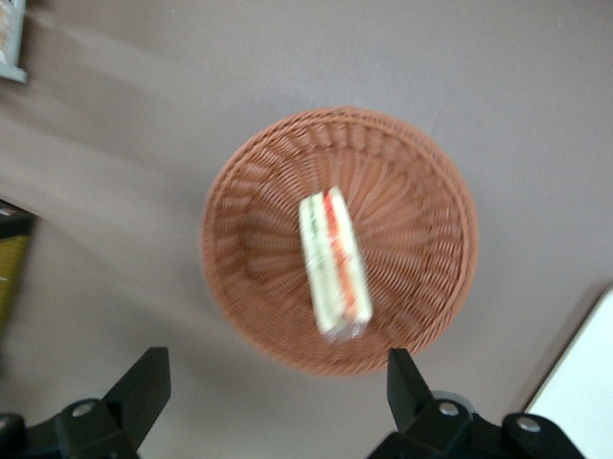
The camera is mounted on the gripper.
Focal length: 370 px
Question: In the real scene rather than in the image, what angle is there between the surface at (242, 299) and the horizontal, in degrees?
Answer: 53

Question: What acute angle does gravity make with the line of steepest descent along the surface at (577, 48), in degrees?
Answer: 90

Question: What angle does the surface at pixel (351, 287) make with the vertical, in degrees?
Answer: 54

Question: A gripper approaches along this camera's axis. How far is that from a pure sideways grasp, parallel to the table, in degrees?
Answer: 79

